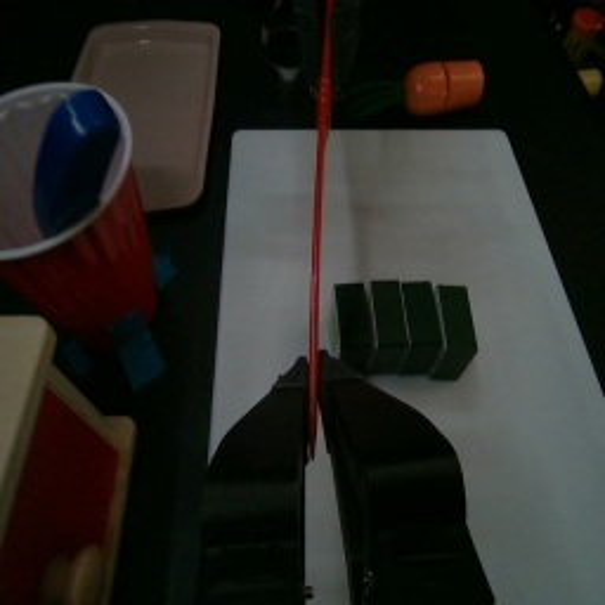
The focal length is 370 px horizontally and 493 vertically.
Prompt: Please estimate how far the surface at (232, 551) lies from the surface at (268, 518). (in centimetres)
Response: Just about 0.8 centimetres.

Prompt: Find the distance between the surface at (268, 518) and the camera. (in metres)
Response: Close to 0.070 metres.

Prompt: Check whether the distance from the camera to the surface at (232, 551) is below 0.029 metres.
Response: No.

